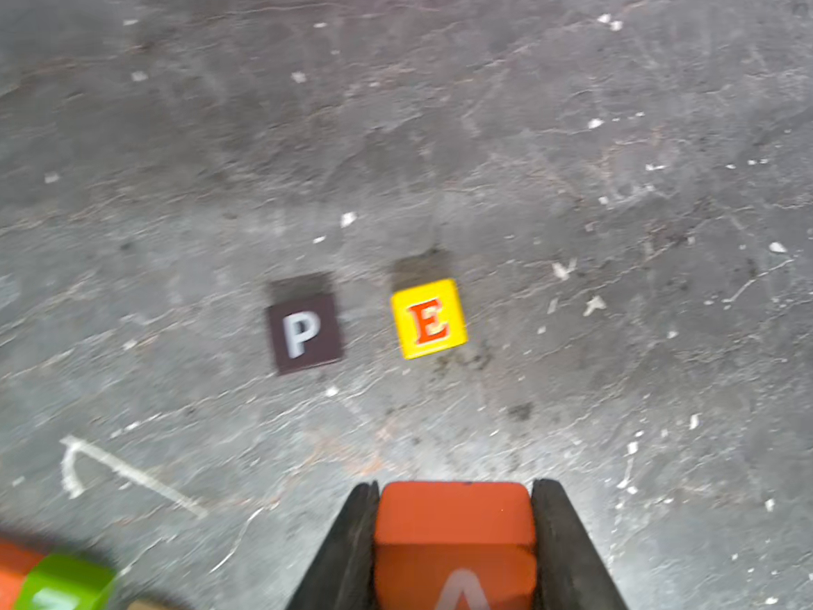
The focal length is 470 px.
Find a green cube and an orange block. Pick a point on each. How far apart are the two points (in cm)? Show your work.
Green cube: at (67, 587), depth ~ 19.3 cm
Orange block: at (456, 540), depth ~ 7.9 cm
Gap in the image plane ~ 18.3 cm
Depth gap = 19.3 - 7.9 = 11.4 cm
Straight-line distance = sqrt(gap in the image plane**2 + depth gap**2) = sqrt(18.3**2 + 11.4**2) = 21.6 cm
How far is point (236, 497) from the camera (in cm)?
21.8
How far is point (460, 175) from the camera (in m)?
0.238
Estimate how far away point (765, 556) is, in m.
0.253
